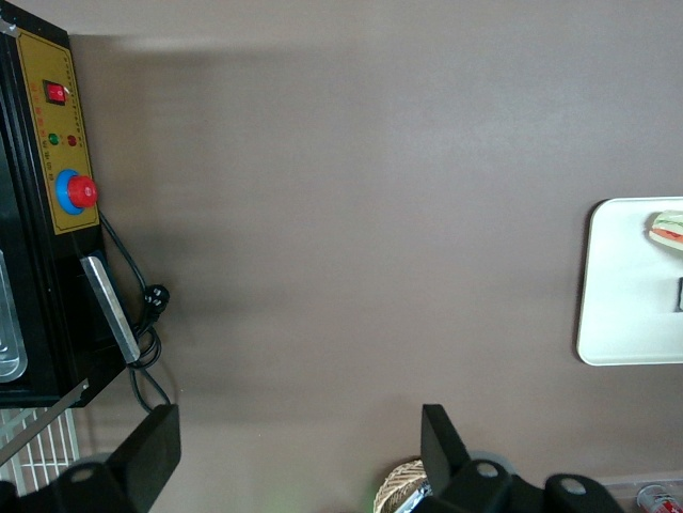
What's the z-distance of point (175, 480) from the camera? Tell me briefly.
About 0.710 meters.
Along the viewing direction, how far away is point (186, 298)? Answer in a sentence.
It's about 0.605 meters away.
Tell me the distance from the camera to point (444, 281). Tell me briefly.
Somewhere near 0.602 meters.
